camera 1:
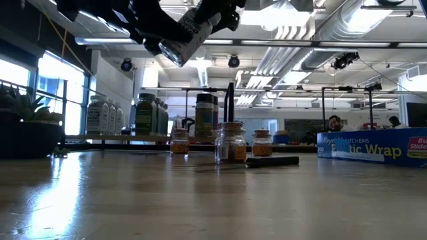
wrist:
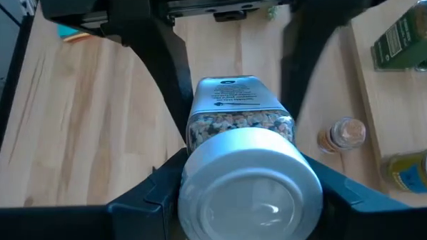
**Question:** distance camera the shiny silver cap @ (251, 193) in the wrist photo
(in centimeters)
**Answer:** 6.9

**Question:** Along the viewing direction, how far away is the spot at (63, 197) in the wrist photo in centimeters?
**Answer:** 32.1

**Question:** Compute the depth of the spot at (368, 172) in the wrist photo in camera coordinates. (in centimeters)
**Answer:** 30.6

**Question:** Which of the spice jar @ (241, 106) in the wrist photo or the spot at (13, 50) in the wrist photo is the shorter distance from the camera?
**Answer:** spice jar @ (241, 106) in the wrist photo

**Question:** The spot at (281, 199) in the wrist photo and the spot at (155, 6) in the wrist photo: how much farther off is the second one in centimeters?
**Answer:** 4.7

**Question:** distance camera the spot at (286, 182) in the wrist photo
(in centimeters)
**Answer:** 6.5

